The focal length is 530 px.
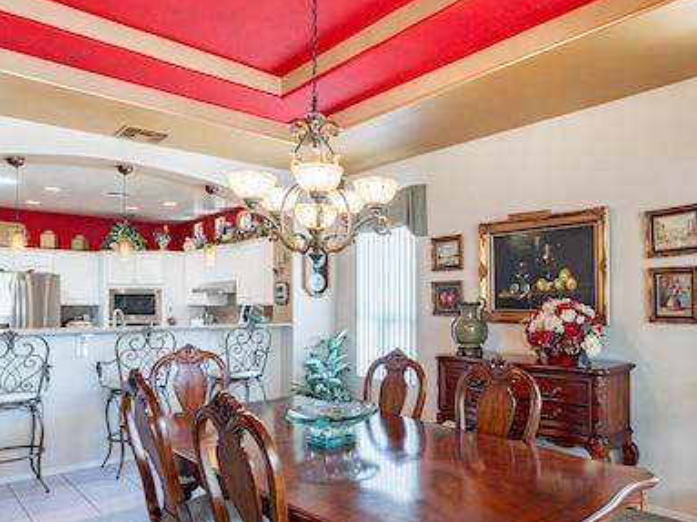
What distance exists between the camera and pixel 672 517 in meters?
2.90

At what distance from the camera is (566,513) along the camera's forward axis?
139 cm

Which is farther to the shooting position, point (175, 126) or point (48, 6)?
point (175, 126)

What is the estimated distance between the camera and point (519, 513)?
1411 mm

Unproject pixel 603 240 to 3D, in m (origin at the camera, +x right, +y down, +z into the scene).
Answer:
(1.70, -0.14, 3.35)

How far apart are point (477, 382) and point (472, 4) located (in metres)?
2.27

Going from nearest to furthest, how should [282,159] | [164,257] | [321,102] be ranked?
[321,102] < [282,159] < [164,257]

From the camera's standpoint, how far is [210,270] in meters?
8.26

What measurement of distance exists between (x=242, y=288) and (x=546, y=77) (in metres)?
5.09

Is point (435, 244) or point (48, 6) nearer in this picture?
point (48, 6)

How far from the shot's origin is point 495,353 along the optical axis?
13.0 ft

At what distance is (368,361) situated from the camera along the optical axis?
5378 mm

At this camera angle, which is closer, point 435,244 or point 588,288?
point 588,288

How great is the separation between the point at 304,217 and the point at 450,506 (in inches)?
62.0

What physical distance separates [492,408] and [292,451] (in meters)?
0.94

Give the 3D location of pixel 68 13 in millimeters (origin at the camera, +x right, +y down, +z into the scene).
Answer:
(-1451, -1303, 3233)

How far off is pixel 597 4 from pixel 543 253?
5.69ft

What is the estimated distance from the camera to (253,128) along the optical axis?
14.5 feet

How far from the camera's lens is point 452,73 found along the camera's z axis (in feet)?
10.8

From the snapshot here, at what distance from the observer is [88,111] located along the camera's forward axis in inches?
160

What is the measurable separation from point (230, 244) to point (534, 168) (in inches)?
187

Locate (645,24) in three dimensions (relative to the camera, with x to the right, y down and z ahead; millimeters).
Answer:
(1427, -1136, 2449)

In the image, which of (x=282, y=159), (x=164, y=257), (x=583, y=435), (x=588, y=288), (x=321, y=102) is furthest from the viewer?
(x=164, y=257)
